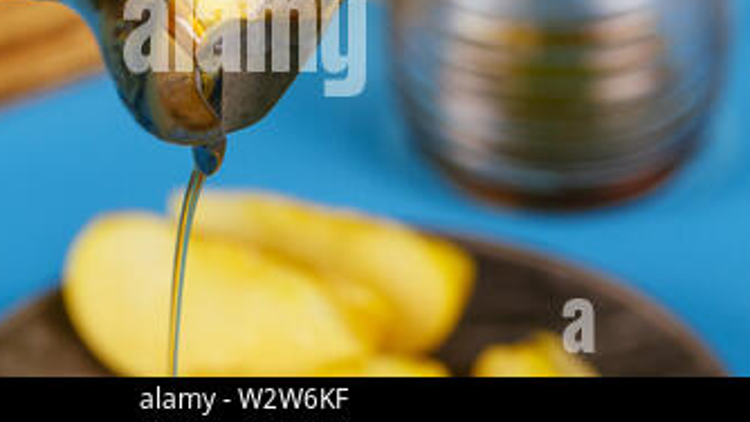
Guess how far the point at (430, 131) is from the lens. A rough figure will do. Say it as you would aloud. five hundred fifty-three millimetres
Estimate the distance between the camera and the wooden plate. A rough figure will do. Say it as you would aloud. four hundred ninety-six millimetres
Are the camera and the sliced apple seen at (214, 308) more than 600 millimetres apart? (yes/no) no
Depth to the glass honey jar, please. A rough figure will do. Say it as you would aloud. five hundred thirty-five millimetres
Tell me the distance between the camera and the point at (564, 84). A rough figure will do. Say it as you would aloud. five hundred thirty-four millimetres
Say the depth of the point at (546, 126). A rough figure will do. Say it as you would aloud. five hundred thirty-six millimetres
